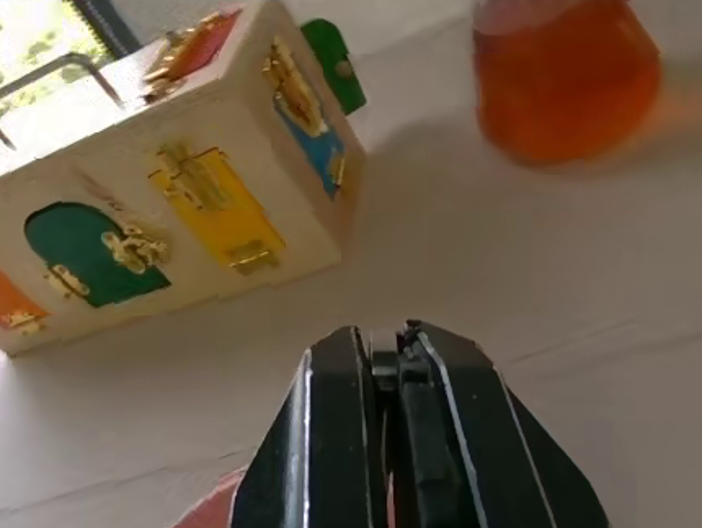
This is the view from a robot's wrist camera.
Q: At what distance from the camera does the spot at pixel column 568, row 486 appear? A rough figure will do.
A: 6 centimeters
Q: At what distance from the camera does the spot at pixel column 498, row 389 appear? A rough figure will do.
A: 7 centimeters
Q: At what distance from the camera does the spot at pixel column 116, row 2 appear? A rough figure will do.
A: 60 centimeters
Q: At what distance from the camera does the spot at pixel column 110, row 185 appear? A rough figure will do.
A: 33 centimeters
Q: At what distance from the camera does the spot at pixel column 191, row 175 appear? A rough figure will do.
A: 31 centimeters
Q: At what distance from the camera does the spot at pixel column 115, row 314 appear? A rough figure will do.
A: 41 centimeters
